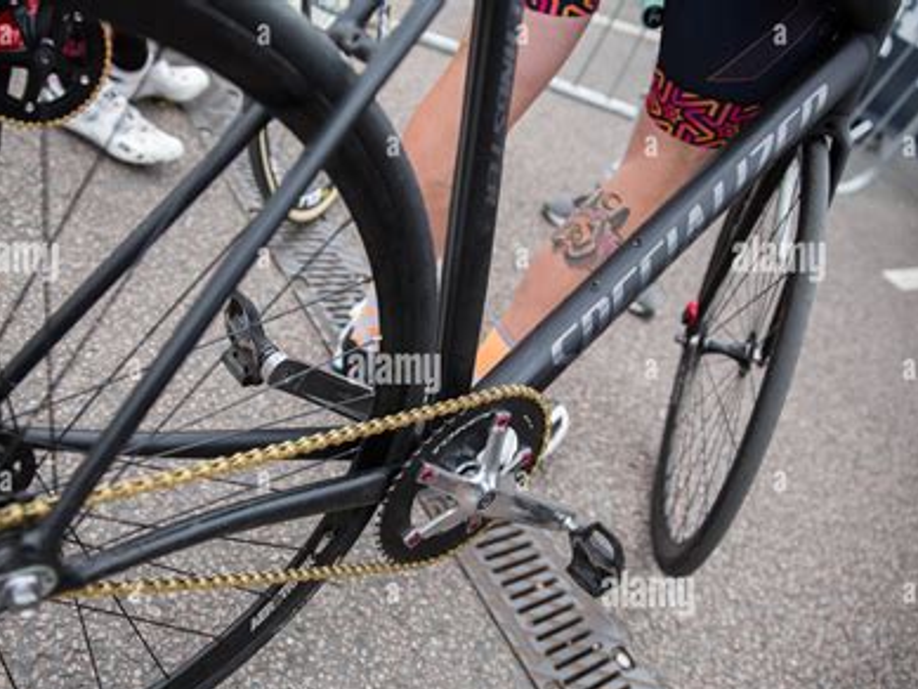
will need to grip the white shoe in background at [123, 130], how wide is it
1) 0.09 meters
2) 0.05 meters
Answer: 1
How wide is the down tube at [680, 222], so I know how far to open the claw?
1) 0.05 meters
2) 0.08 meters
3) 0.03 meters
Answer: 1
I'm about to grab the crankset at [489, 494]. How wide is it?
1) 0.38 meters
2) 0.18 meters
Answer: 2
